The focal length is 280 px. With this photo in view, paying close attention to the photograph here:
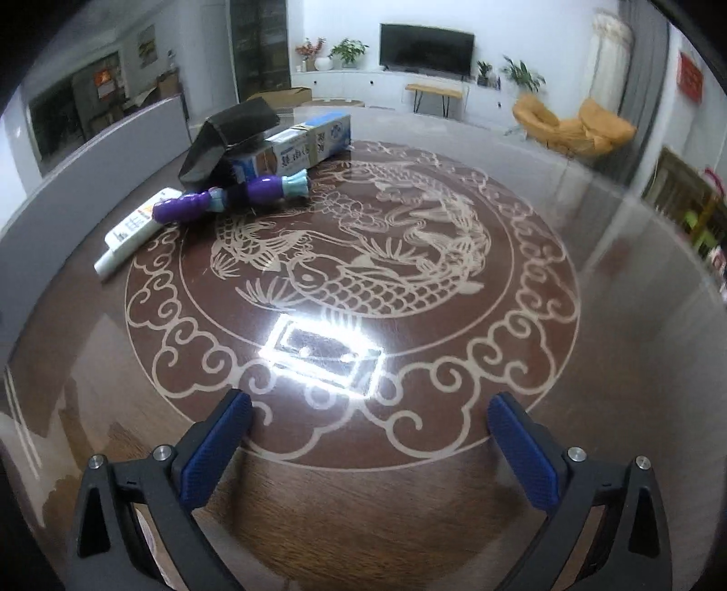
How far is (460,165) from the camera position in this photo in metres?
0.24

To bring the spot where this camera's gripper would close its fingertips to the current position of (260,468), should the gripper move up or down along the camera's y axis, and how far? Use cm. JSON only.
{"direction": "down", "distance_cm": 2.5}

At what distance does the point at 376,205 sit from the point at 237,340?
0.13 m

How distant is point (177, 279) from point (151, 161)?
300 millimetres

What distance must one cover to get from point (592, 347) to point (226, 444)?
0.19 metres

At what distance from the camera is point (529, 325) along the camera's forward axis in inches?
5.26

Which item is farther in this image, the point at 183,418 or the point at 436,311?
the point at 436,311

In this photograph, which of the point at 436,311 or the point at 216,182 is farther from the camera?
the point at 216,182

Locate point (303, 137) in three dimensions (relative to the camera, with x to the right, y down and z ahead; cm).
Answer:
(-5.5, -15.1, 20.1)

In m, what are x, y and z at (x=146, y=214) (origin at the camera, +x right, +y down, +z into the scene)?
(-0.192, -0.085, 0.174)

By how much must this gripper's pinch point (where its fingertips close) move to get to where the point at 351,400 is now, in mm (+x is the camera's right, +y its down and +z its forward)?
(-8, 0, -18)

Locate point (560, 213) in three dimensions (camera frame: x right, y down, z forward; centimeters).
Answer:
(18.1, -9.3, 20.5)

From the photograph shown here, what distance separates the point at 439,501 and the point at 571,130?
1939mm

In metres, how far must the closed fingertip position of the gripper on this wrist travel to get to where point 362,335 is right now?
0.03

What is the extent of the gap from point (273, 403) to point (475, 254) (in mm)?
142

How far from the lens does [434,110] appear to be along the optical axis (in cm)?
201.3

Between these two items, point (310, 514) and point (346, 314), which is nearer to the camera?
point (310, 514)

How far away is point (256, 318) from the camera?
0.13 metres

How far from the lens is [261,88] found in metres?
2.29

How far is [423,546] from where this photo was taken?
0.246 feet

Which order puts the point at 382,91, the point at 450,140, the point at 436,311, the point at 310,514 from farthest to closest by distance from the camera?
1. the point at 382,91
2. the point at 450,140
3. the point at 436,311
4. the point at 310,514

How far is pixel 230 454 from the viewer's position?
0.08 m

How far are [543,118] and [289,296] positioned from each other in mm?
2122

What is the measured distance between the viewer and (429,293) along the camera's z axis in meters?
0.14

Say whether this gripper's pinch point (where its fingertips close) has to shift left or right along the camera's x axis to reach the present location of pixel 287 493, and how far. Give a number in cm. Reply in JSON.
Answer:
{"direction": "left", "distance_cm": 3.2}

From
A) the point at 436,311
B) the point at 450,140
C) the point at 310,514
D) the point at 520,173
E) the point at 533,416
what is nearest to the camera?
the point at 310,514

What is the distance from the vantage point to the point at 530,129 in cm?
123.2
